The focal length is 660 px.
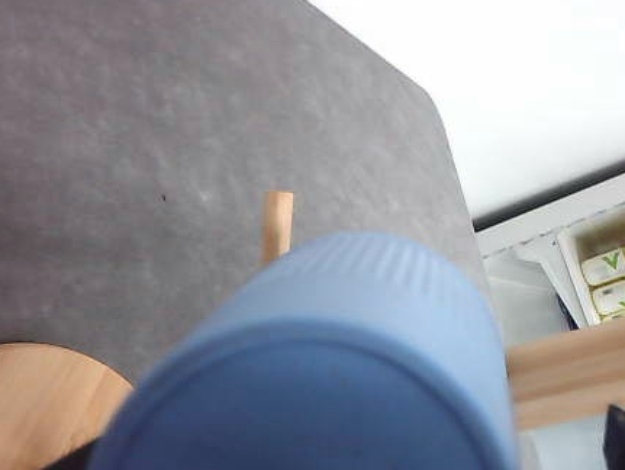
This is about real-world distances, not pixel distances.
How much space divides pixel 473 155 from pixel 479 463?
3.945 ft

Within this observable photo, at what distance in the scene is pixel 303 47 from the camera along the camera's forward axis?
716 mm

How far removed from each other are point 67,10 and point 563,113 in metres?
0.914

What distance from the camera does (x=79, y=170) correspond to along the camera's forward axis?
0.409 metres

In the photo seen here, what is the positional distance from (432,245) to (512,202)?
2.499 feet

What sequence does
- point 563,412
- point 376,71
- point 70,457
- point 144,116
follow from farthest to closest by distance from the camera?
point 376,71 → point 144,116 → point 563,412 → point 70,457

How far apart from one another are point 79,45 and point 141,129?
0.205 feet

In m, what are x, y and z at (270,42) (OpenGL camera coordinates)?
(-0.040, 0.186, -0.660)

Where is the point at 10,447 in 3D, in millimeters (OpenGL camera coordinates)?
(-132, -94, -301)

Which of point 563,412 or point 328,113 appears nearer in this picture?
point 563,412

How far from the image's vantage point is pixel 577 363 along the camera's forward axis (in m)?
0.174

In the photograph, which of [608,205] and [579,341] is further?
[608,205]

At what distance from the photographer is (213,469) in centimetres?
8.2

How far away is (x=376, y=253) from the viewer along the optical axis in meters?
0.147

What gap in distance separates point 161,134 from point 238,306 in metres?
0.405

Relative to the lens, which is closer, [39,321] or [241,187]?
[39,321]

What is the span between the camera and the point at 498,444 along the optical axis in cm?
7.9

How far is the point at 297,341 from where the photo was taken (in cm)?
8.1

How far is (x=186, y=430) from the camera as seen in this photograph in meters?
0.083

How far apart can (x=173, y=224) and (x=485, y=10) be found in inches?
22.24

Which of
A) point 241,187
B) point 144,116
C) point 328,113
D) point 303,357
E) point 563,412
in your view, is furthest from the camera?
point 328,113

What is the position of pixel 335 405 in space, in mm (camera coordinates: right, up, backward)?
(3, -21, -80)

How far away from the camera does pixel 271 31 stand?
0.672 meters
